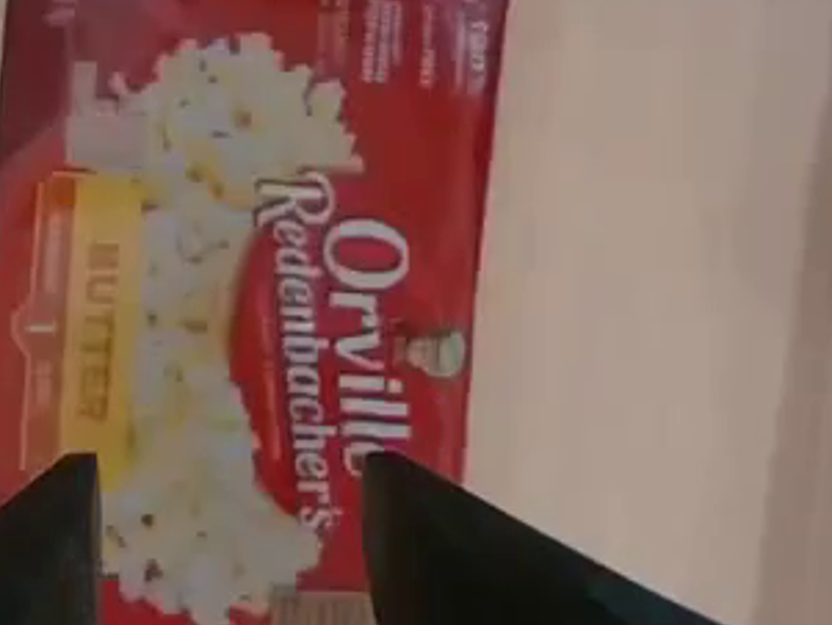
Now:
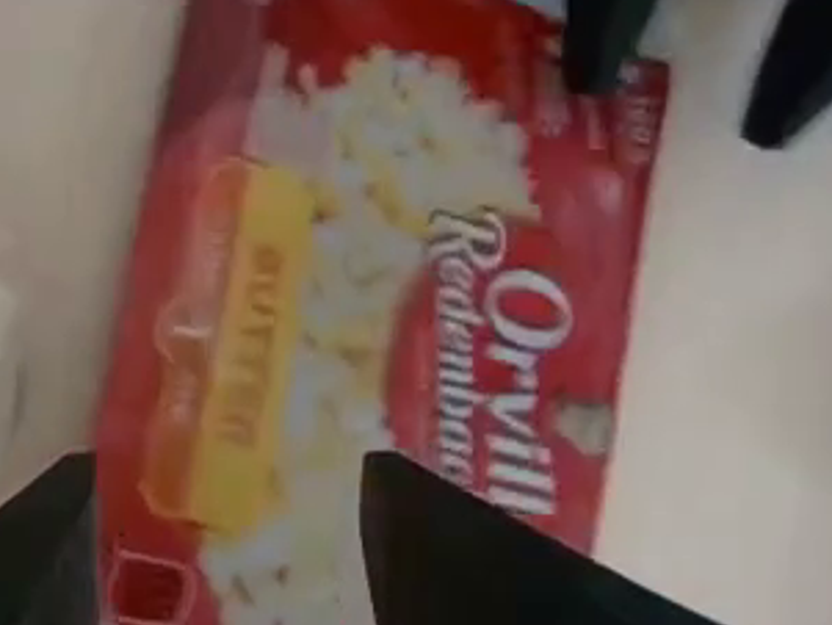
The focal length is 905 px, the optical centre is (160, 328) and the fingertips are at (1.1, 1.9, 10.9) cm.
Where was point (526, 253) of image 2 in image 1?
[356, 202]
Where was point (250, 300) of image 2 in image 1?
[89, 292]
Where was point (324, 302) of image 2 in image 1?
[162, 282]
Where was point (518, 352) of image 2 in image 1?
[359, 295]
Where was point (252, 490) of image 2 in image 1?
[114, 454]
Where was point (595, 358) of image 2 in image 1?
[441, 286]
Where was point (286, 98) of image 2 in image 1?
[100, 107]
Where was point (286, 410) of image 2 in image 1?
[135, 382]
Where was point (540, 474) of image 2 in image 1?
[394, 402]
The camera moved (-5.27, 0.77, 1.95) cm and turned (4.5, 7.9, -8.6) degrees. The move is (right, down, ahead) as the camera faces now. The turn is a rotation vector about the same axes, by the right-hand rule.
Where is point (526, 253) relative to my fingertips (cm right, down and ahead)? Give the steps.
Same point in image 1: (356, 202)
Lens distortion: small
With the camera's turn undone = (356, 202) rotated by (-4.5, -7.9, 8.6) degrees = (239, 296)
Shift in x = 239 - 526 = -287 px
Pixels from centre = 239 - 160 = 79 px
Depth = (focal length * move right - pixels from centre * move ahead) / shift = (905 * (-5.27) - 79 * 1.95) / (-287) = (-4769.35 - 154.05) / (-287) = -4923.4 / (-287) = 17.2 cm
Right of the camera = (x - centre x) * depth / focal length = (526 - 160) * 17.2 / 905 = 7.0 cm
Down from the camera = (y - centre y) * depth / focal length = (253 - 328) * 17.2 / 905 = -1.4 cm
From the fingertips = (right, down, depth) - fingertips = (7.0, -1.4, 17.2) - (1.1, 1.9, 10.9) = (5.9, -3.3, 6.3) cm
Would the fingertips close on that exact spot? no
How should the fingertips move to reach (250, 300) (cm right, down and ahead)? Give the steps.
Same point in image 1: (89, 292)
Lens distortion: small
With the camera's turn undone = (89, 292) rotated by (-4.5, -7.9, 8.6) degrees = (-37, 343)
Shift in x = -37 - 250 = -287 px
Pixels from centre = -37 - 160 = -197 px
Depth = (focal length * move right - pixels from centre * move ahead) / shift = (905 * (-5.27) - (-197) * 1.95) / (-287) = (-4769.35 - (-384.15)) / (-287) = -4385.2 / (-287) = 15.3 cm
Right of the camera = (x - centre x) * depth / focal length = (250 - 160) * 15.3 / 905 = 1.5 cm
Down from the camera = (y - centre y) * depth / focal length = (300 - 328) * 15.3 / 905 = -0.5 cm
From the fingertips = (right, down, depth) - fingertips = (1.5, -0.5, 15.3) - (1.1, 1.9, 10.9) = (0.4, -2.4, 4.4) cm
Would the fingertips close on that exact spot? no
